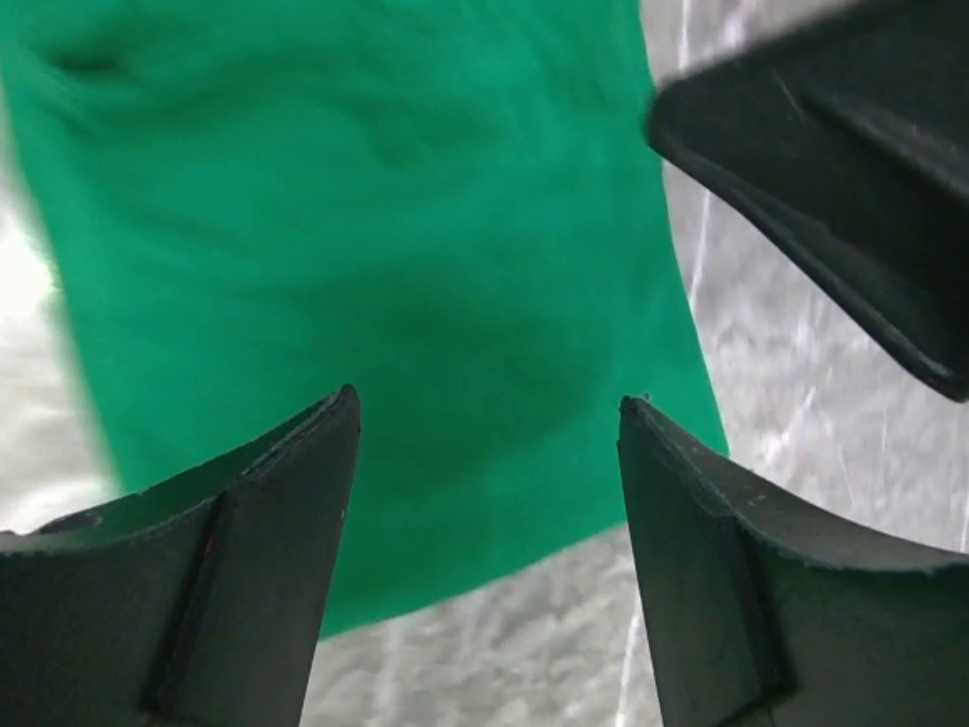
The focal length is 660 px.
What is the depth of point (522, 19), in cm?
23.2
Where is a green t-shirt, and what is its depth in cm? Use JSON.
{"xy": [366, 210], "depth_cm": 21.0}
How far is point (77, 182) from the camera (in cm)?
17.5
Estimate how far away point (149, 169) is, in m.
0.182
